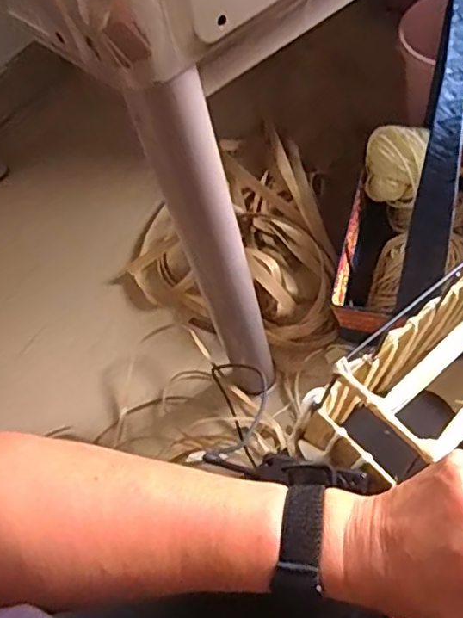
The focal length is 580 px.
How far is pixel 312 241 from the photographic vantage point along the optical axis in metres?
1.117

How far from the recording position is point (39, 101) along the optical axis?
1550 millimetres

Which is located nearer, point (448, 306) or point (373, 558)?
point (373, 558)

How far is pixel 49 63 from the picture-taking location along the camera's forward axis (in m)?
1.527

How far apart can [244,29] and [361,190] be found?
63.3cm

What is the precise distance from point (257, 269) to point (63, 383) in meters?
0.425

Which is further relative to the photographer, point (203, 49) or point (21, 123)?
point (21, 123)

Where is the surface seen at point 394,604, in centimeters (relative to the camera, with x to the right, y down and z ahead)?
(8.1, 14.6, 27.5)

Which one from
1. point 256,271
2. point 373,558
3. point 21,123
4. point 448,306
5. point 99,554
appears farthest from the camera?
point 21,123

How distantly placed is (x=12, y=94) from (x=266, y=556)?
4.973ft

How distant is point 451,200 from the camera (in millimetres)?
656

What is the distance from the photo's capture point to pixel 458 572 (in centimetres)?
24.5

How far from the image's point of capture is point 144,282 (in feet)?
3.905

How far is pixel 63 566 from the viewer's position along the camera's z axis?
0.308 m

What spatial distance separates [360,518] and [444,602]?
0.059m

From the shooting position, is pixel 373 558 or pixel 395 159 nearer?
pixel 373 558

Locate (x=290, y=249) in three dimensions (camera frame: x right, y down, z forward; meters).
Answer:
(0.122, -0.117, 1.133)

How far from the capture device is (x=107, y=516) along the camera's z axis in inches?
12.22

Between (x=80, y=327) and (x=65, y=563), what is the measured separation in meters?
0.907

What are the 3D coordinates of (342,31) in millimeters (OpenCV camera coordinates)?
(287, -700, 1439)

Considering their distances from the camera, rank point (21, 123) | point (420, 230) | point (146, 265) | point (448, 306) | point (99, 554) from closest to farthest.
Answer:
point (99, 554), point (448, 306), point (420, 230), point (146, 265), point (21, 123)

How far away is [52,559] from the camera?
0.307 m

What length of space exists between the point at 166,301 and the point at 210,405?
0.739 feet
